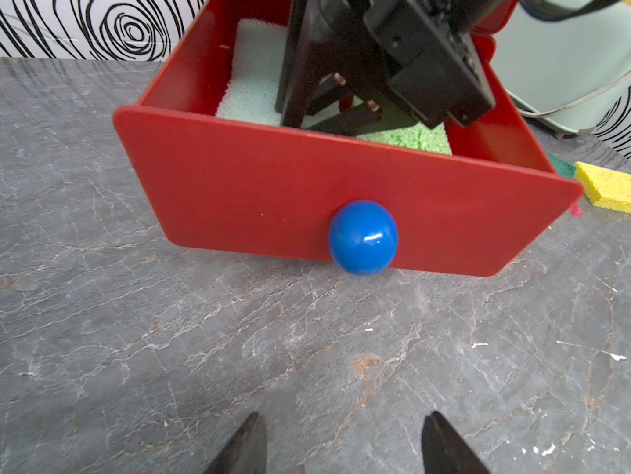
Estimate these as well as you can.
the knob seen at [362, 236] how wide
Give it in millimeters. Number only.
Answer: 29
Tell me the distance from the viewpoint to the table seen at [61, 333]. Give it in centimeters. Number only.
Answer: 17.8
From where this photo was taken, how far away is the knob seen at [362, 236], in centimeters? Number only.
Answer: 11.6
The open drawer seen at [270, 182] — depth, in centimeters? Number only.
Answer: 11.9
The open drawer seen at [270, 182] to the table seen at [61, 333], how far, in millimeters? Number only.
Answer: 169
